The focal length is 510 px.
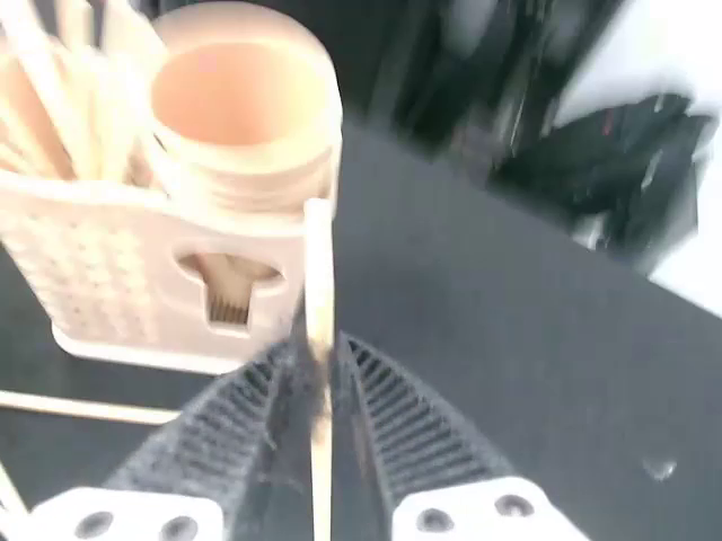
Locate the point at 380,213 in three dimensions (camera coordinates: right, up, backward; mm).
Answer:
(21, 40, -417)

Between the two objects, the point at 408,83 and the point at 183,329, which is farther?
the point at 408,83

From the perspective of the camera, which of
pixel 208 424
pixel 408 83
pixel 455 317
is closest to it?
pixel 208 424

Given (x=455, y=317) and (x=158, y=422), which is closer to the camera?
(x=158, y=422)

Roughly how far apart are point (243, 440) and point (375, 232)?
32.3 centimetres

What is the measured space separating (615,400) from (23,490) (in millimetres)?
376

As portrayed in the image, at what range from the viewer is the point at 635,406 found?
1.211ft

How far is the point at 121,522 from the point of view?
0.07 meters

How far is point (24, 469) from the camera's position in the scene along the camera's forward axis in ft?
0.90

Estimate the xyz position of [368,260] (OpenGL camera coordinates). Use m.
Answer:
(0.011, 0.002, -0.390)

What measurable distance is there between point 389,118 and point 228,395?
0.70 m

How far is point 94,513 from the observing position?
0.07 metres

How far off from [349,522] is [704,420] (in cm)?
27.2

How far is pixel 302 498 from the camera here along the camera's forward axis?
29.5 centimetres

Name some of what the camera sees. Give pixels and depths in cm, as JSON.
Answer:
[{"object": "cups", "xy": [244, 102], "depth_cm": 22.6}]

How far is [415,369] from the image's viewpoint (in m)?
0.35

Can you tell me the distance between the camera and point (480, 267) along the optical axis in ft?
1.34

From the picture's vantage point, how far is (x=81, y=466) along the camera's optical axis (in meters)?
0.28
